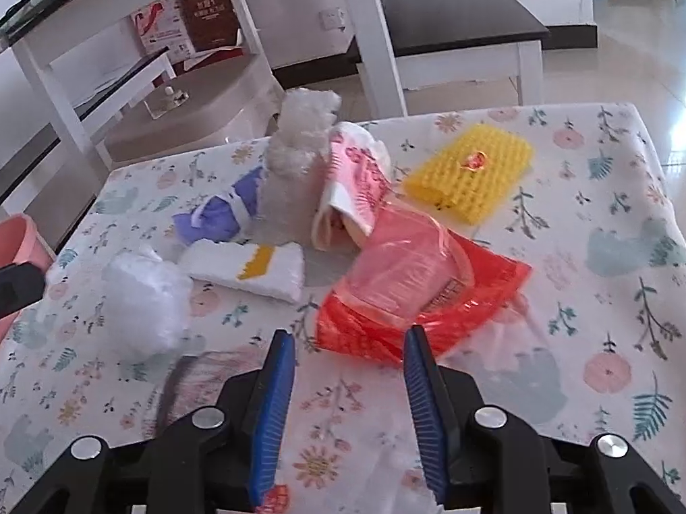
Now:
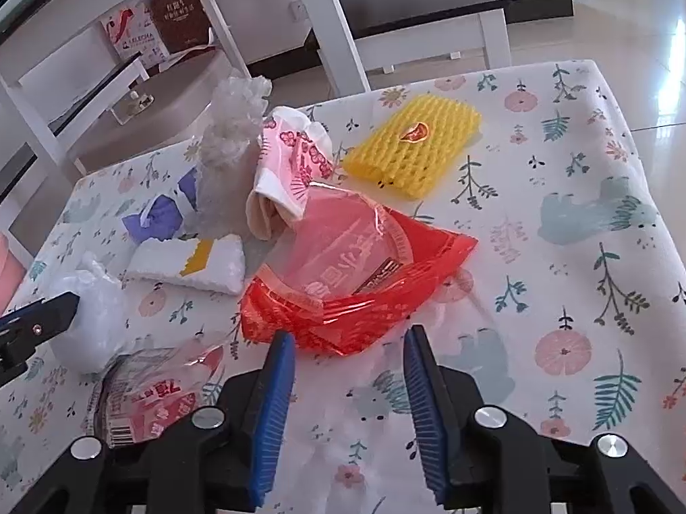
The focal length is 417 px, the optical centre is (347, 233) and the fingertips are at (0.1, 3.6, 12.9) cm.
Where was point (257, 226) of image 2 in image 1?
[319, 237]
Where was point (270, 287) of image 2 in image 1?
[340, 298]
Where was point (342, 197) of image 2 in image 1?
[408, 217]
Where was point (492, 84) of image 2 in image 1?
[542, 120]
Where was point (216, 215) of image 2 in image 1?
[276, 222]
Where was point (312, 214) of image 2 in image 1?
[380, 231]
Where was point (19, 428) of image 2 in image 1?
[46, 419]
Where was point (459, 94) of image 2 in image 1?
[512, 127]
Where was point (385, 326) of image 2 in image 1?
[450, 341]
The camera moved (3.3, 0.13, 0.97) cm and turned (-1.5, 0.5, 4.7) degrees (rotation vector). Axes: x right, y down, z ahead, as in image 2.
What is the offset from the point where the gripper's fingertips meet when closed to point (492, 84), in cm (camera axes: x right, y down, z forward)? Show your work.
Match in image 1: (542, 120)
Lens distortion: too large to triangulate
Depth: about 26.7 cm
Right of the camera: about 10.2 cm
Down from the camera: about -10.4 cm
From the fingertips = (right, down, depth) - fingertips = (10.2, -10.4, 26.7) - (0.1, 3.6, 12.9) = (10.1, -14.0, 13.8) cm
Between the fingers? no
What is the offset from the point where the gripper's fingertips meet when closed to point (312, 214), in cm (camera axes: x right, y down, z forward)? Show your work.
Match in image 1: (380, 231)
Lens distortion: small
Corrected for the turn = (380, 231) rotated by (1.5, -0.5, -4.7) degrees = (376, 218)
Shift in x = 376 - 312 = 64 px
Pixels from centre = 376 - 347 = 29 px
Depth = (focal length * move right - pixels from centre * move ahead) / shift = (417 * 3.3 - 29 * 0.97) / 64 = (1376.1 - 28.13) / 64 = 1347.97 / 64 = 21.1 cm
Right of the camera = (x - centre x) * depth / focal length = (312 - 347) * 21.1 / 417 = -1.8 cm
Down from the camera = (y - centre y) * depth / focal length = (214 - 233) * 21.1 / 417 = -1.0 cm
From the fingertips = (right, down, depth) - fingertips = (-1.8, -1.0, 21.1) - (0.1, 3.6, 12.9) = (-1.9, -4.6, 8.2) cm
Between the fingers? no
